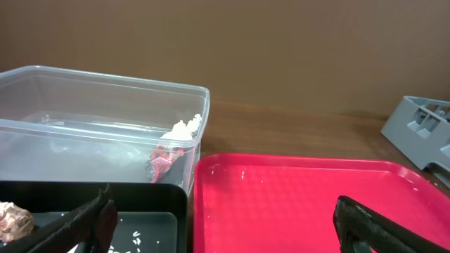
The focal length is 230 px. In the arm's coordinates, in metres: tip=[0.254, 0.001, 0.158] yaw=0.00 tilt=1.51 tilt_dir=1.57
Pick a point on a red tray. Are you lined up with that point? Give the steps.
Red tray: pixel (266, 196)
Where the gripper would land, going straight down: below the picture
Gap right in the picture ~ 0.084 m
Gap up in the picture ~ 0.177 m
Picture right, in the arm's axes = (cos(yaw), sin(yaw)) = (cos(0.00), sin(0.00)) = (1.000, 0.000)
Picture up, in the arm's axes = (-sin(yaw), cos(yaw)) = (0.000, 1.000)
Move = gap right * picture right + gap up * picture up = 0.084 * (1.000, 0.000) + 0.177 * (0.000, 1.000) = (0.084, 0.177) m
Target = tip + move = (0.254, 0.001) + (0.084, 0.177) = (0.338, 0.178) m
Length of the move = sqrt(0.084**2 + 0.177**2) = 0.196 m
Lined up (within 0.02 m)? 0.196 >= 0.02, so no
